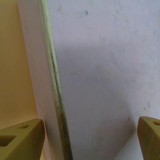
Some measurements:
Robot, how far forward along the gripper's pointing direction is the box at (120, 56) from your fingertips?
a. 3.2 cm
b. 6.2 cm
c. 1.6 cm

c

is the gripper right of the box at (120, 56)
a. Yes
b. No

b

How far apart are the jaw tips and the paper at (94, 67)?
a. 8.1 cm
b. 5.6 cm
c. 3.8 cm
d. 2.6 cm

c

